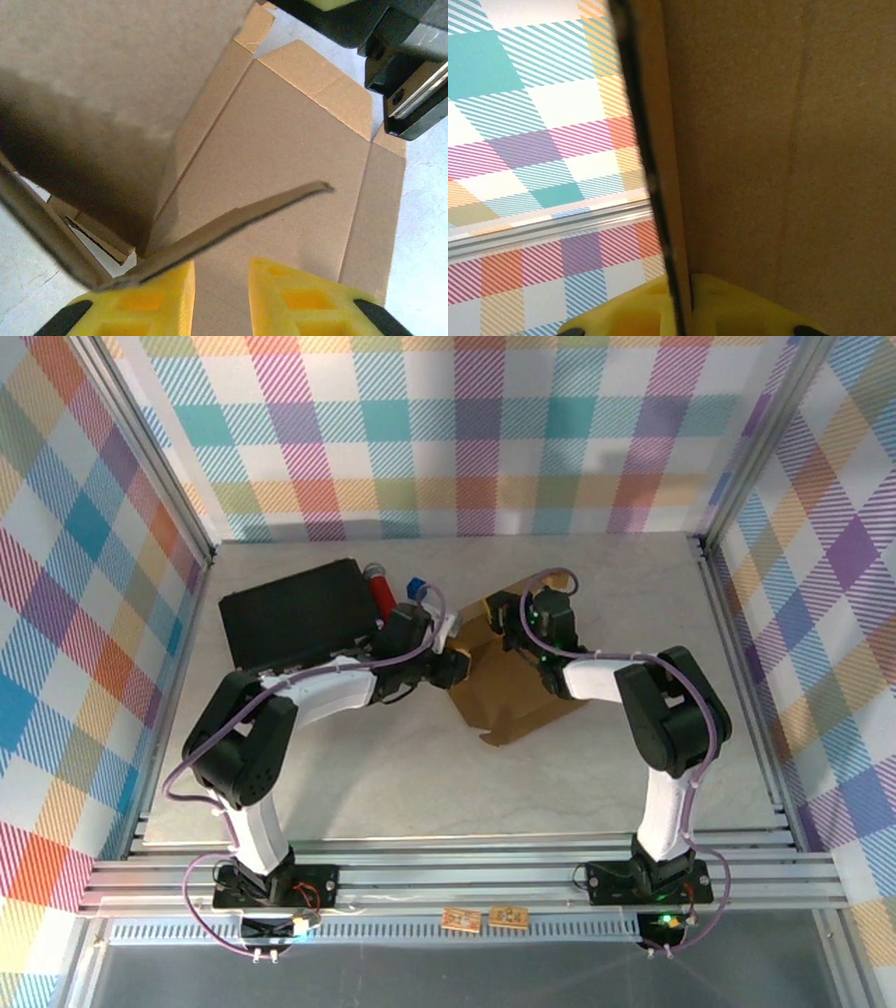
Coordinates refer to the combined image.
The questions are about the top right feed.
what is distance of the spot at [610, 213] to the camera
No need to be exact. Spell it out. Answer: Seventy-eight centimetres.
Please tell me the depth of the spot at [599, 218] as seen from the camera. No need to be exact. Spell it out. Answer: Seventy-eight centimetres.
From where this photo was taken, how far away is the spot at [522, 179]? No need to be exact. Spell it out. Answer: Fifty-nine centimetres.
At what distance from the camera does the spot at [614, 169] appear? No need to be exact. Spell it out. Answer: Sixty-four centimetres.
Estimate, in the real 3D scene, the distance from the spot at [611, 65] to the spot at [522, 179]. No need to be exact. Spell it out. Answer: Thirty centimetres.
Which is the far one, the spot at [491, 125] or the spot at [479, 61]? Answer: The spot at [491, 125].
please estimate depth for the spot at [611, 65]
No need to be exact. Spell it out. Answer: Forty-two centimetres.
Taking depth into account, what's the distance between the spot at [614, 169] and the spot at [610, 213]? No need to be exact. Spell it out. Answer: Eighteen centimetres.
